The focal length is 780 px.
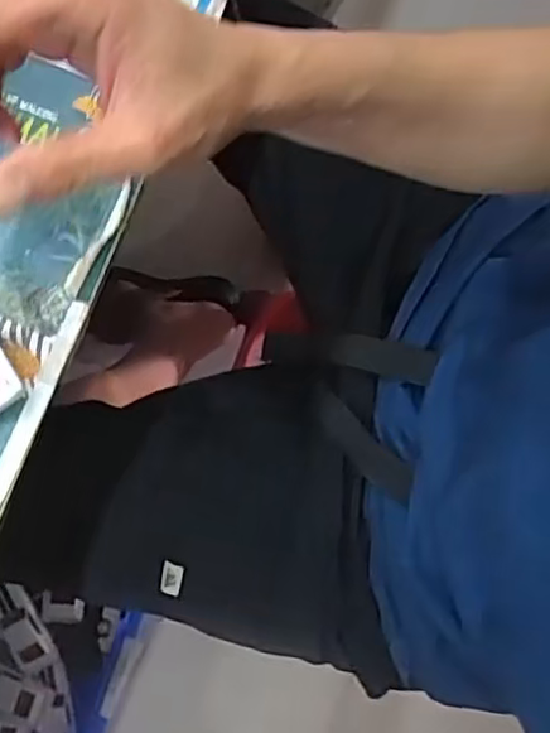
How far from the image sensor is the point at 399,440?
20.43 inches

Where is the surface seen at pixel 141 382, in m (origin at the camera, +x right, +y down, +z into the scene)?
(-0.151, 0.016, 0.843)

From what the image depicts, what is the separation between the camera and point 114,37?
24.4 cm

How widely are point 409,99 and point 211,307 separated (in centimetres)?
68.3

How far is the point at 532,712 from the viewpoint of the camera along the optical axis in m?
0.395

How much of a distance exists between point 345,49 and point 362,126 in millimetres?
39

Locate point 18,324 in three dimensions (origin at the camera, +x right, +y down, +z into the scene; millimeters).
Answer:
(-136, -23, 391)

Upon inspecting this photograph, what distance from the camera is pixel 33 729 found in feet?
3.314

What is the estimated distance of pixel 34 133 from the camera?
1.328 ft

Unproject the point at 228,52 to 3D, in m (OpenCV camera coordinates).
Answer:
(-0.018, -0.115, 0.275)

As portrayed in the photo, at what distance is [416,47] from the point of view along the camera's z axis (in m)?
0.360

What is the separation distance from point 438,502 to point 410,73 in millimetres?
255

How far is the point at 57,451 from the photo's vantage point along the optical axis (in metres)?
0.597

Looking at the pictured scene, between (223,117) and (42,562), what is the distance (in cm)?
41.3

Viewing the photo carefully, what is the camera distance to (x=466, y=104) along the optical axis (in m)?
0.376

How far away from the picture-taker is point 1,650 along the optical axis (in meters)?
1.033
